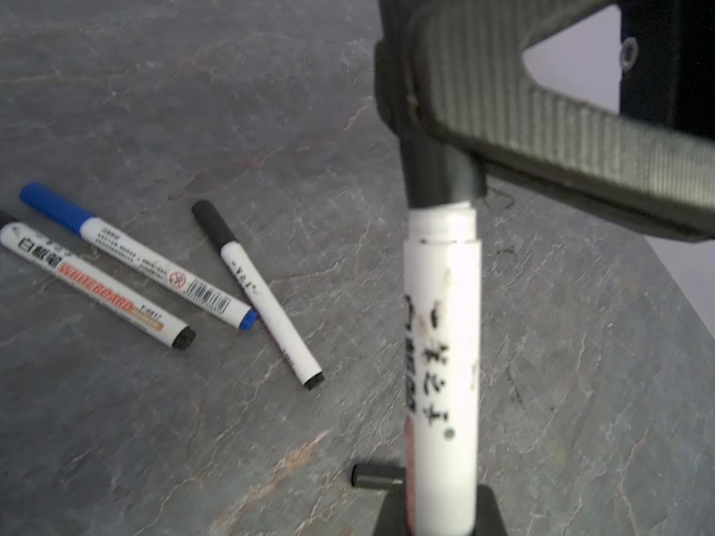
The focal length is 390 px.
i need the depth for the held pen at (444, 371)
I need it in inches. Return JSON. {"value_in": 2.4}
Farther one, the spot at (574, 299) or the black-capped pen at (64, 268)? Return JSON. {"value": "spot at (574, 299)"}
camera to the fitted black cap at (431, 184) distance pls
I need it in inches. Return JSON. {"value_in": 2.4}
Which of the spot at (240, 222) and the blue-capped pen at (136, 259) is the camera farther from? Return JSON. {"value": "spot at (240, 222)"}
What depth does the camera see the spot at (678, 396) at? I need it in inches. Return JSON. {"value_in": 14.4}
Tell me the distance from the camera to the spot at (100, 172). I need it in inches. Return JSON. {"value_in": 11.4}
